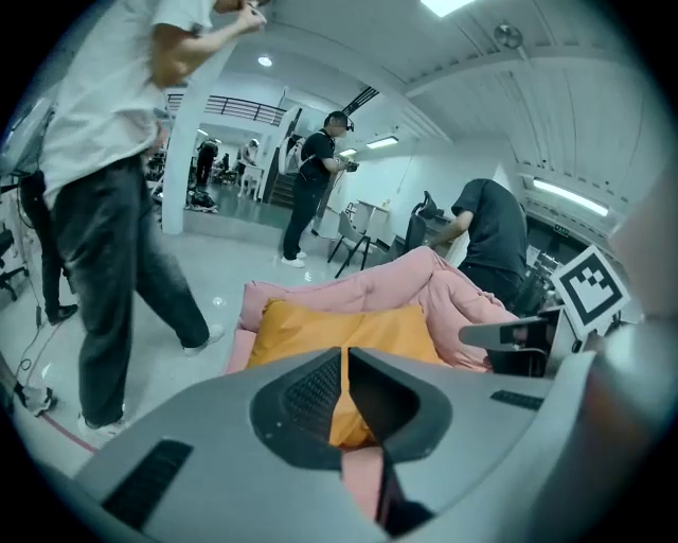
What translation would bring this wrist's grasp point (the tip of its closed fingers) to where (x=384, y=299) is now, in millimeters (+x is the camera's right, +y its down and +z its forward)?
(139, 49, 428)

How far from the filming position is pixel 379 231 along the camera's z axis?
343.6 cm

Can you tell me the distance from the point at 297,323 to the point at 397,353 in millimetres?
242

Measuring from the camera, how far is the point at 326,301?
0.502 metres

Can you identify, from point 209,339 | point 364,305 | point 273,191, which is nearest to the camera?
point 364,305

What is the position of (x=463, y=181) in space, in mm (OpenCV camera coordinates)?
(1890, -1366, 1943)

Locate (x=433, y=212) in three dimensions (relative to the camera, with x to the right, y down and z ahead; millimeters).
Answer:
(710, -441, 1097)

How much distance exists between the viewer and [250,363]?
1.021 feet

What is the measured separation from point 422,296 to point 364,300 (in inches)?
7.94

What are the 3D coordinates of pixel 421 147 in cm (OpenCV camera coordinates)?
(165.4, -253.6, 265.1)

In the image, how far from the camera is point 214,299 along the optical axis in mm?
993

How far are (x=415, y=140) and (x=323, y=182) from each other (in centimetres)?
298.9

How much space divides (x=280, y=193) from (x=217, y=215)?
86.79 inches

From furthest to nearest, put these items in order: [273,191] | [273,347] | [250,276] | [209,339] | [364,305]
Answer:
[273,191] → [250,276] → [209,339] → [364,305] → [273,347]

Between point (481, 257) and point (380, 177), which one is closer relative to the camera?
point (481, 257)

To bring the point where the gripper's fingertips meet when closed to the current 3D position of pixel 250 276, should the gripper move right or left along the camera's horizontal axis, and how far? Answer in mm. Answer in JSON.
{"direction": "left", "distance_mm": 864}

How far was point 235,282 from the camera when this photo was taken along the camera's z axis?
1.243 metres

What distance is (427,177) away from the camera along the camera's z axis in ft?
8.374

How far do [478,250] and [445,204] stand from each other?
7.083ft

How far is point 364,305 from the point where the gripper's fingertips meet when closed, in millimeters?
446

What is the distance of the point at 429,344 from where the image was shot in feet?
1.203

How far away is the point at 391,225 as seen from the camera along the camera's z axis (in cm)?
327.2

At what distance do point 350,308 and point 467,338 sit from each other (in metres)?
0.388

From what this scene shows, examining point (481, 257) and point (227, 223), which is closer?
point (481, 257)

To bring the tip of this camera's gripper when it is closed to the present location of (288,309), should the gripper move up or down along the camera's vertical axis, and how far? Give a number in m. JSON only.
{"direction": "down", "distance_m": 0.051}

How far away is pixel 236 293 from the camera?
3.753ft
